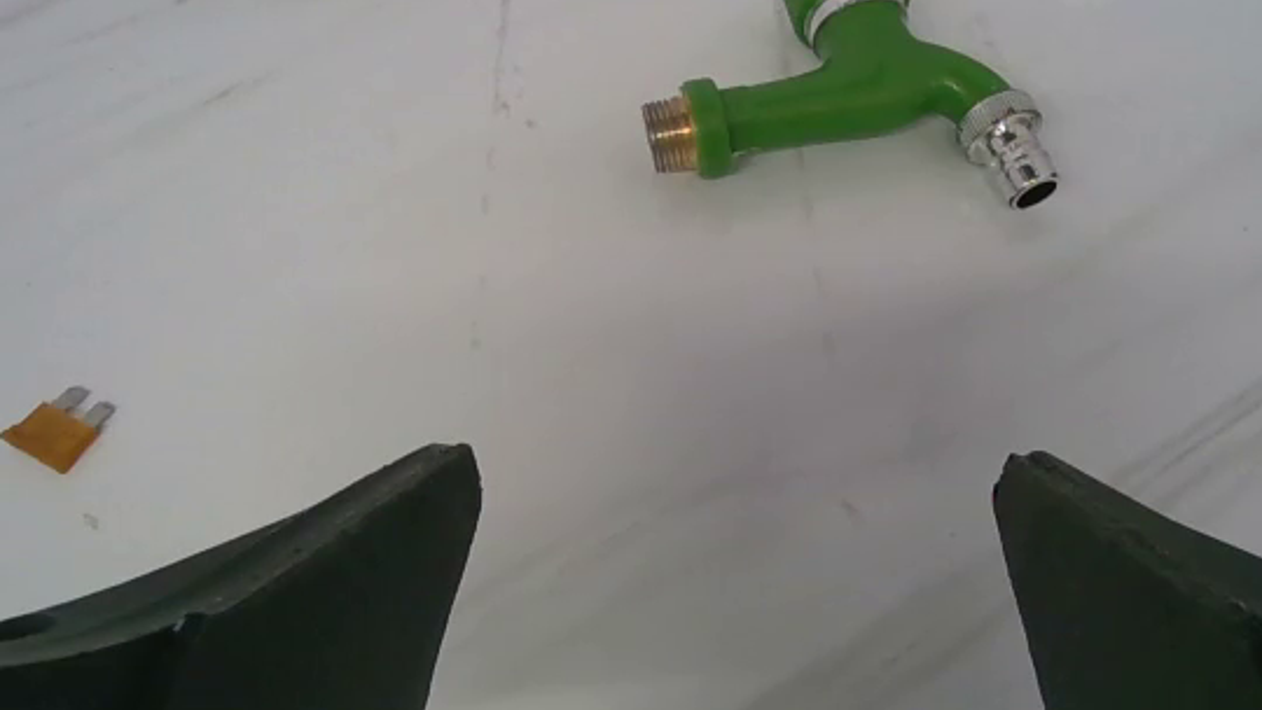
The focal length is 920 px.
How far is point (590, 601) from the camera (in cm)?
20.5
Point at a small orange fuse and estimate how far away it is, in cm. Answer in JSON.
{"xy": [54, 433], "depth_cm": 22.4}
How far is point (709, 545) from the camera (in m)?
0.211
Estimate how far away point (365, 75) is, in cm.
28.8
